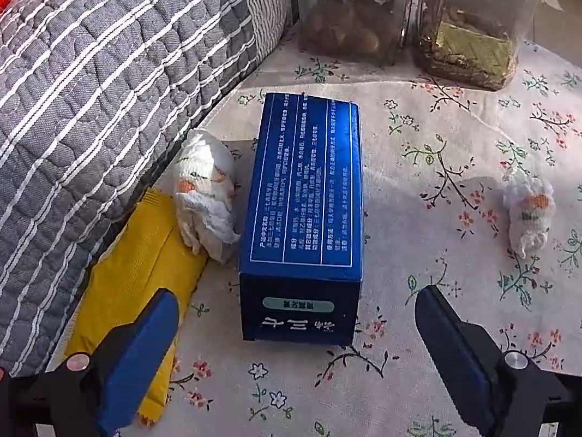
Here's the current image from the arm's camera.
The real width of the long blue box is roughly 2 in.
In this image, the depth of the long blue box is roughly 6 in.
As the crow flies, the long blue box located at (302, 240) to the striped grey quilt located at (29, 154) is 6 in.
